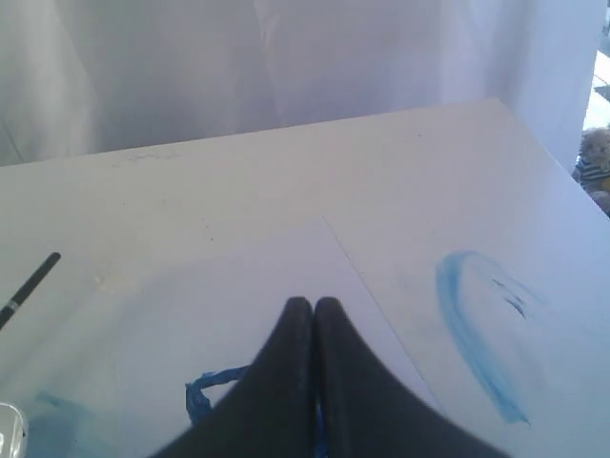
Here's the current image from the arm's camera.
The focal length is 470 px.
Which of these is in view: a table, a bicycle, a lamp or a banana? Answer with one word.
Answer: Table
Is it the case that the surface at <99, 141> lies farther from the camera than the point near <205, 389>?
Answer: Yep.
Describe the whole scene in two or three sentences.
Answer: A pale tabletop with a large white sheet on it fills most of the view, with a whitish, curtain-like backdrop behind it. Blue strokes or strips lie on the surface, and a thin dark stick is at the left edge. A dark gripper reaches in from the bottom centre.
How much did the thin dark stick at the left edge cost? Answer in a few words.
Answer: Can't tell from the photo.
the depth at the surface at <230, 339>? Tell me briefly.
Answer: About 37.4 centimetres from the camera.
